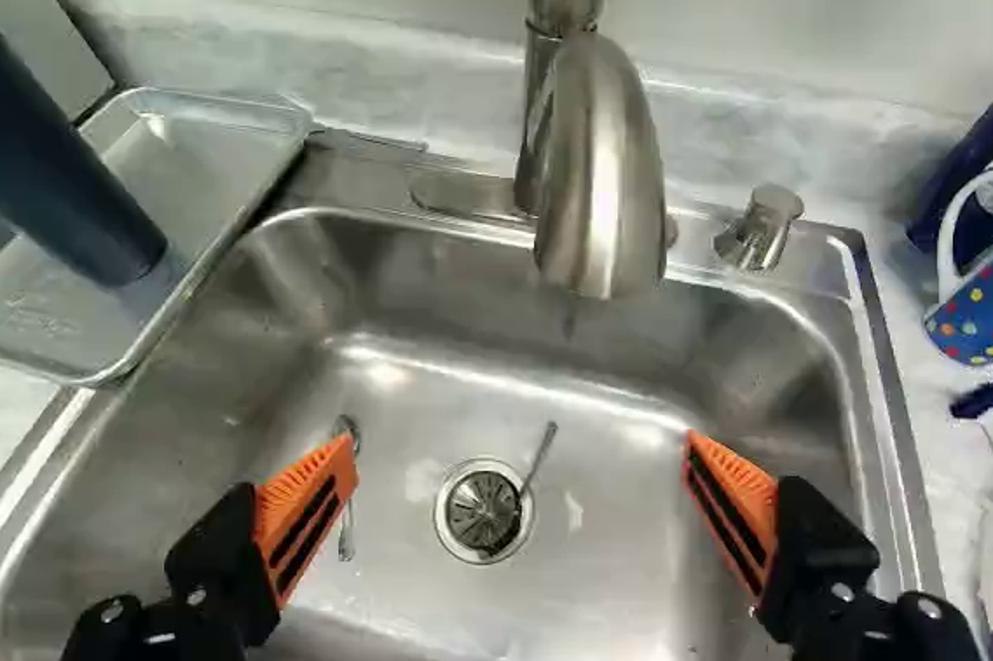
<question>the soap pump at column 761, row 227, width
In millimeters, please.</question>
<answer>approximately 44 millimeters</answer>
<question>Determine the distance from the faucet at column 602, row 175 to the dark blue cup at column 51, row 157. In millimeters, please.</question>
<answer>approximately 365 millimeters</answer>
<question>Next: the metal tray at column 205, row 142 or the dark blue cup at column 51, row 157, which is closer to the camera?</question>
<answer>the dark blue cup</answer>
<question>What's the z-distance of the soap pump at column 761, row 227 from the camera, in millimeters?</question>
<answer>approximately 350 millimeters</answer>
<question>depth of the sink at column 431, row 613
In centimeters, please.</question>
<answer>approximately 42.7 centimeters</answer>
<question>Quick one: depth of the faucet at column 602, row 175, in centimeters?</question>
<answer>approximately 14.9 centimeters</answer>
